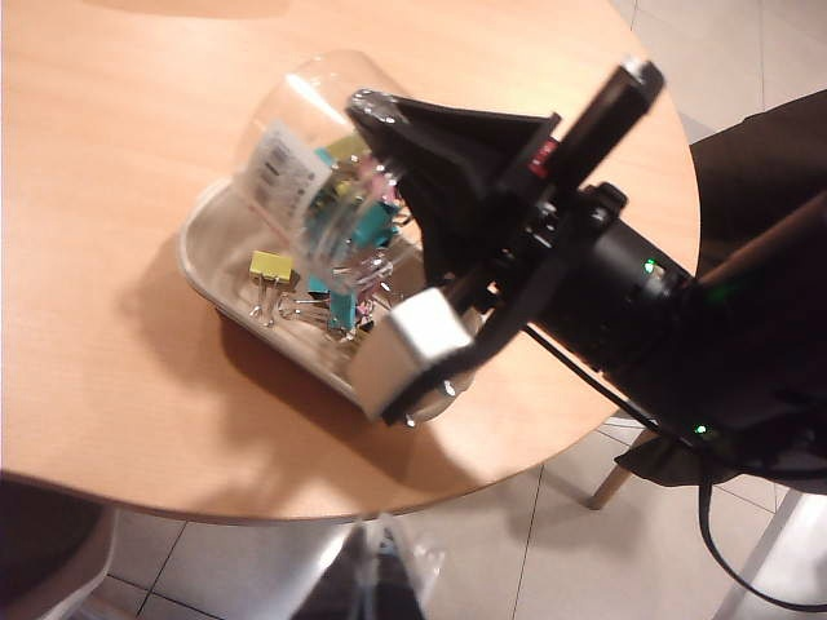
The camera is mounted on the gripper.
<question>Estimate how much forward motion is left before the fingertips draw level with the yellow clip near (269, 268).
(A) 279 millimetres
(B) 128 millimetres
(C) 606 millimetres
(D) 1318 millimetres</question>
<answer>A</answer>
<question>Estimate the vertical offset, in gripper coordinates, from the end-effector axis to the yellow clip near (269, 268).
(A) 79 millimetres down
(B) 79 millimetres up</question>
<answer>A</answer>
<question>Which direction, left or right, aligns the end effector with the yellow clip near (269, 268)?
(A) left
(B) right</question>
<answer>A</answer>
